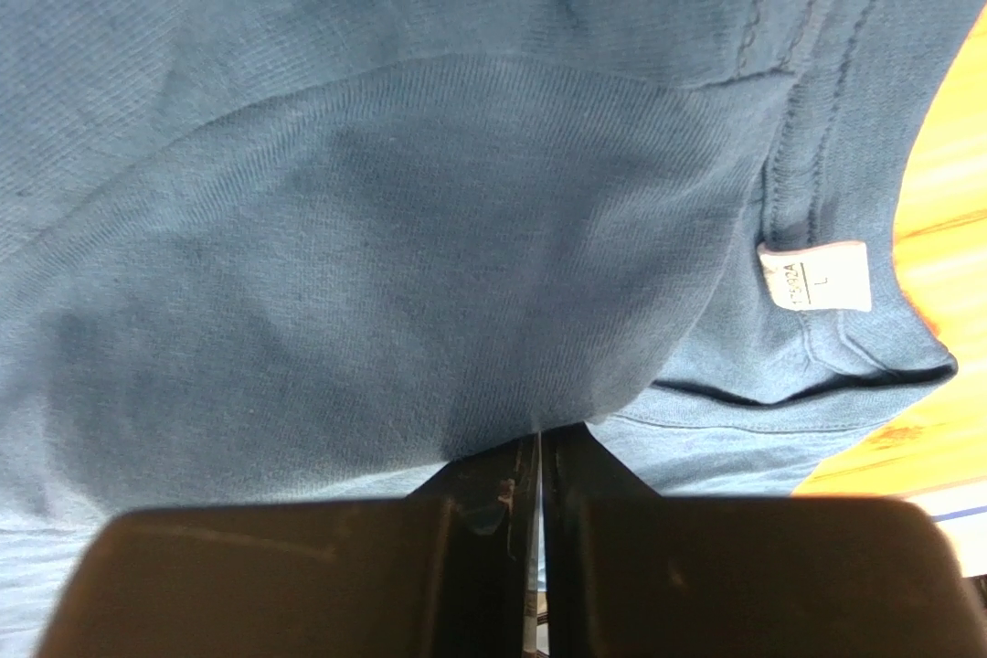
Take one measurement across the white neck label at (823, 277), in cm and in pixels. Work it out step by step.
Real span ≈ 2.3 cm
Edge pixels: (765, 280), (869, 275)
Span in pixels = √((869 - 765)² + (280 - 275)²) = 104 px
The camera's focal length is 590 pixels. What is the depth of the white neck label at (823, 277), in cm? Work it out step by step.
Distance = focal length · real span / span in pixels = 590 · 2.3 / 104 = 13.0 cm
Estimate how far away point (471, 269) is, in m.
0.10
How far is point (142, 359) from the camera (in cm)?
11.1
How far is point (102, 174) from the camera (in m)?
0.08
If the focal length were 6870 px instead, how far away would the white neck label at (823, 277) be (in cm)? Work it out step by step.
Distance = focal length · real span / span in pixels = 6870 · 2.3 / 104 = 151.9 cm
